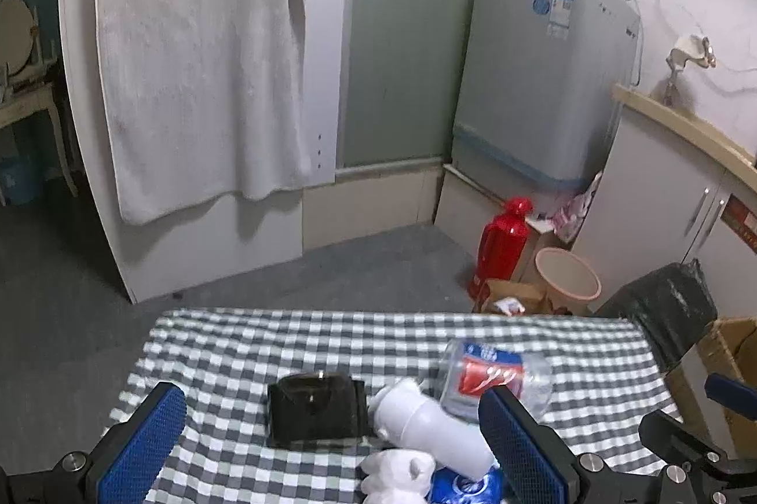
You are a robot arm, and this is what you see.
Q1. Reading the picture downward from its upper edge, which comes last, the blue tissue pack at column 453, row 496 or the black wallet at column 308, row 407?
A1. The blue tissue pack.

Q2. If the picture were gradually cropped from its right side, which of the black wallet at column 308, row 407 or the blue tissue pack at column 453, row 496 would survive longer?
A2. The black wallet.

